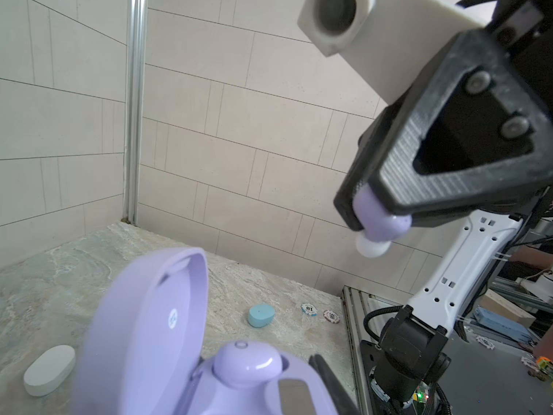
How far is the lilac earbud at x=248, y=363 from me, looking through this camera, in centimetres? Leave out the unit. 7.3
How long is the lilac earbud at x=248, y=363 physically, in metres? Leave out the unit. 0.021
